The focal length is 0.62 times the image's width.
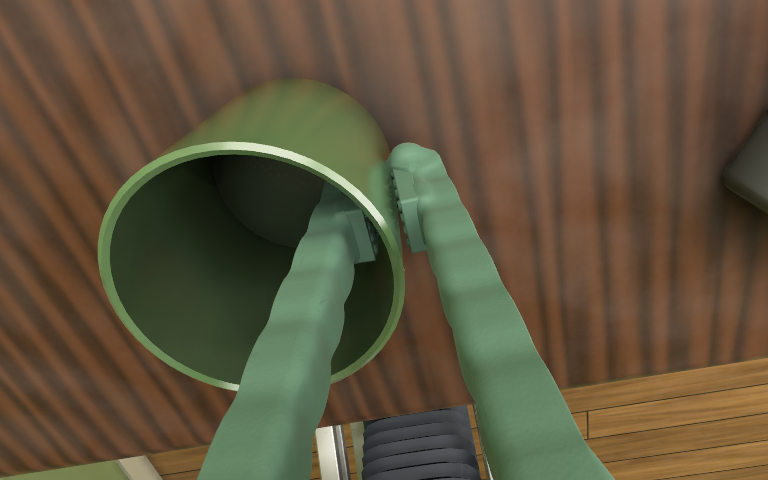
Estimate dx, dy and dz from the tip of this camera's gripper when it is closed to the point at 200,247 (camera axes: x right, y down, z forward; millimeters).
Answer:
(-70, 23, 8)

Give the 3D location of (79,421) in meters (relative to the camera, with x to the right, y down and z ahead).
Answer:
(-0.180, 0.108, 0.285)

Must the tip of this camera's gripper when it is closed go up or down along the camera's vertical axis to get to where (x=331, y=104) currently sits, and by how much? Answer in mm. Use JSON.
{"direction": "up", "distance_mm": 26}

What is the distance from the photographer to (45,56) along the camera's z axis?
0.184 metres

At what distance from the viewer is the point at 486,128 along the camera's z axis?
19.9 centimetres

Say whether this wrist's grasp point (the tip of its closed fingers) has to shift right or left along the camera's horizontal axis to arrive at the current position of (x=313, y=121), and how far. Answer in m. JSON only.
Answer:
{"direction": "left", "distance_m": 0.021}

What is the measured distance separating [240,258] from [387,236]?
9.6cm

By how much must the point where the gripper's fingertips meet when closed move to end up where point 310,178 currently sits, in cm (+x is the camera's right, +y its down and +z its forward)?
(-3.2, -0.6, 3.1)

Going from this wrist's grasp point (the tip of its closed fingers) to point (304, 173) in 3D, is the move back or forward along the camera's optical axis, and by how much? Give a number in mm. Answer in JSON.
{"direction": "forward", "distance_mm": 30}

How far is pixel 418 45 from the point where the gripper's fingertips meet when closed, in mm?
56

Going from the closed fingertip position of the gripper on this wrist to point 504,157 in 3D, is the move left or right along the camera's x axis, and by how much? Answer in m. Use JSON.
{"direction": "right", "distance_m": 0.050}

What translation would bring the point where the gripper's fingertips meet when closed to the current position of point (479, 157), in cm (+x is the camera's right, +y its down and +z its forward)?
(4.0, -1.5, 3.3)

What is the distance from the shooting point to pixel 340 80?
18.9 centimetres

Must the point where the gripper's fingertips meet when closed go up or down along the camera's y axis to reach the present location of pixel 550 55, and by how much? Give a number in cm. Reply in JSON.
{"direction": "up", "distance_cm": 5.1}

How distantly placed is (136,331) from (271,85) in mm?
94

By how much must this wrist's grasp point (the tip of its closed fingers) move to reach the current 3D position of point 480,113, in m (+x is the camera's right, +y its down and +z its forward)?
(0.038, -0.032, 0.024)

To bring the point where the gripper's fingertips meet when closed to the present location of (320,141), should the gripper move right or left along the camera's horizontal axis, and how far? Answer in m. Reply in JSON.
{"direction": "left", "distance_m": 0.018}

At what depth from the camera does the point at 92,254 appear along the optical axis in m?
0.228

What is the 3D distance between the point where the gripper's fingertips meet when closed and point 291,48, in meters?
0.065
